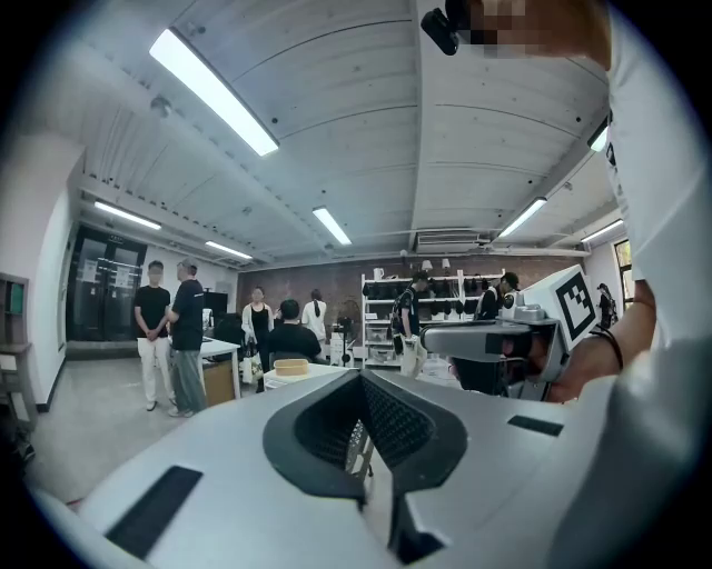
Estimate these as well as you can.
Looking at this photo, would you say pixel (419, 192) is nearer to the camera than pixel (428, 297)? Yep.
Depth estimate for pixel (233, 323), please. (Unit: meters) 2.75 m.
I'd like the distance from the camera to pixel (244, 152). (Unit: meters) 1.41 m.
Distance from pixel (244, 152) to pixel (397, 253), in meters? 3.60 m.
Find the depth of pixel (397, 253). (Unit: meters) 4.06 m.
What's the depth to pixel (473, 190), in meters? 1.99 m.
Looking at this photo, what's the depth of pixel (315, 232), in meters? 3.58 m.
